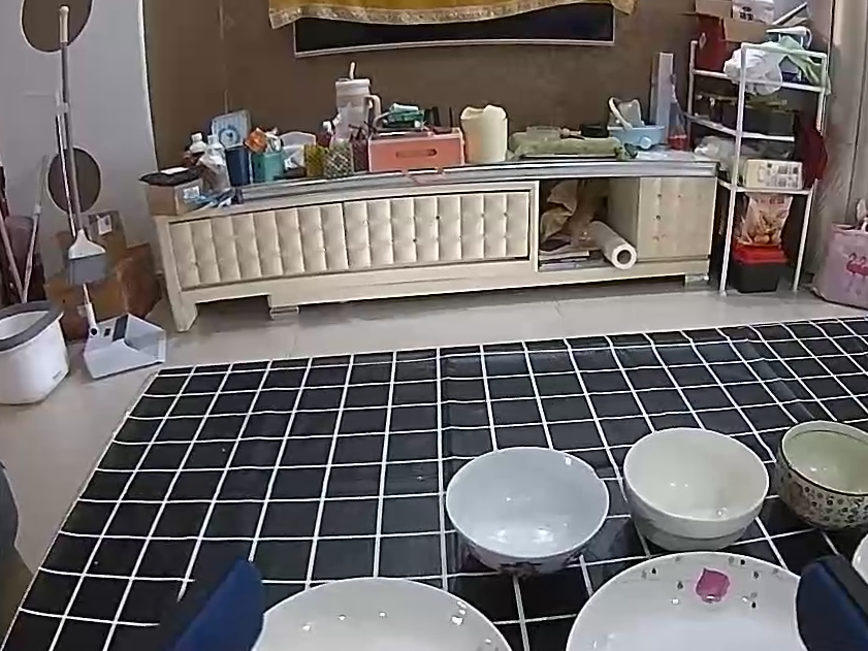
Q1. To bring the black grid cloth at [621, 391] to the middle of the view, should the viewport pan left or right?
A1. right

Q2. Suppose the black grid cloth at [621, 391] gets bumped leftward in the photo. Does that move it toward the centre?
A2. yes

